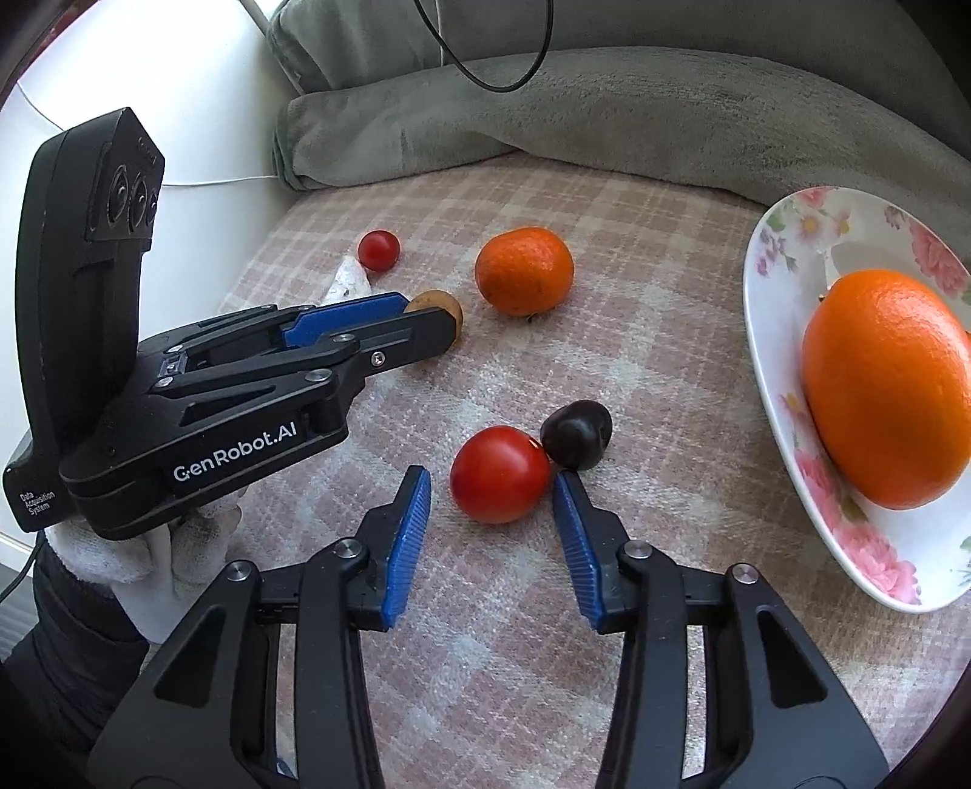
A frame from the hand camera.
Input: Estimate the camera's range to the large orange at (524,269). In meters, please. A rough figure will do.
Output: ~0.14 meters
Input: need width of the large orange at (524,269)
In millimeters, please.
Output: ~40 millimeters
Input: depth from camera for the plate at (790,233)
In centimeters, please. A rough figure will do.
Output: ~11 centimeters
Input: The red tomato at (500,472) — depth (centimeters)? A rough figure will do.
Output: ~11 centimeters
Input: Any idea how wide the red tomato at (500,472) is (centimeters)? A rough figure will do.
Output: ~3 centimeters
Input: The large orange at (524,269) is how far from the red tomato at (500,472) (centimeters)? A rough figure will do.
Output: ~8 centimeters
